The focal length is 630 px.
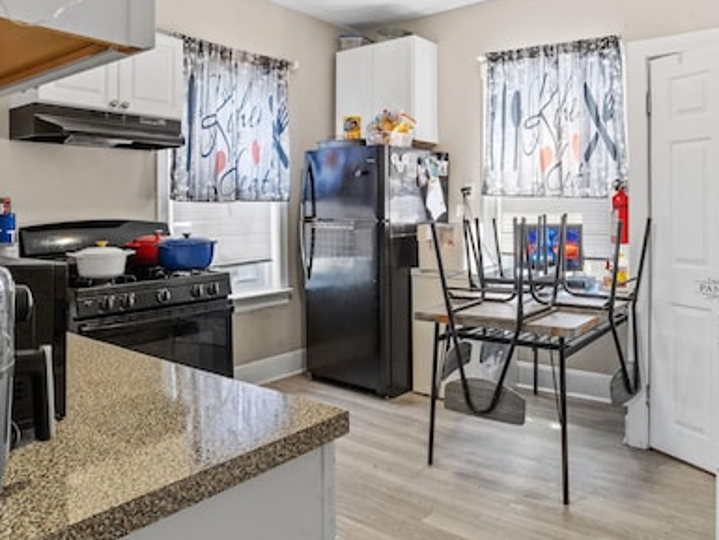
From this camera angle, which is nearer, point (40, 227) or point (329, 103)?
point (40, 227)

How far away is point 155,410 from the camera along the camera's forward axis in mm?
1092

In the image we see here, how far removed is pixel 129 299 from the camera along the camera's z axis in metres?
3.06

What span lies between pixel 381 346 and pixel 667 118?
6.84ft

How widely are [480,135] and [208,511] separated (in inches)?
147

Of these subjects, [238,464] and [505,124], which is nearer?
[238,464]

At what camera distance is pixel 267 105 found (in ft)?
13.8

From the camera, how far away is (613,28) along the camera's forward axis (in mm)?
3574

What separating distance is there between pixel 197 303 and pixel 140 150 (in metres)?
1.00

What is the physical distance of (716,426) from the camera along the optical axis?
2.66 metres

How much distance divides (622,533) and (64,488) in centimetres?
209

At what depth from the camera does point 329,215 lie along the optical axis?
4.15 m

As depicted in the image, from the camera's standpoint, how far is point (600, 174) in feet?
11.9

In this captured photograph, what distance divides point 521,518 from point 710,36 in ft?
7.43

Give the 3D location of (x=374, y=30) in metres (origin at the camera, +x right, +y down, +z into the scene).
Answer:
(0.12, -1.85, 4.73)

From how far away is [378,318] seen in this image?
3942 millimetres

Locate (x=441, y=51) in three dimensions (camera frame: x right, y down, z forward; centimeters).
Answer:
(60, -158, 440)

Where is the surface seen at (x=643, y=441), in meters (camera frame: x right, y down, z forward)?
(1.38, 0.83, 3.01)

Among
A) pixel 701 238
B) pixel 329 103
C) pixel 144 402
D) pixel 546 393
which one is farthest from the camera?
pixel 329 103

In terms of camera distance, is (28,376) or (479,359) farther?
(479,359)

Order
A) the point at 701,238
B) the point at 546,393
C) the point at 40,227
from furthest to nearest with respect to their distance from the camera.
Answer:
the point at 546,393
the point at 40,227
the point at 701,238

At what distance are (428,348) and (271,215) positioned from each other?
1.44m

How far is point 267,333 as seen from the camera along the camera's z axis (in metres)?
4.37
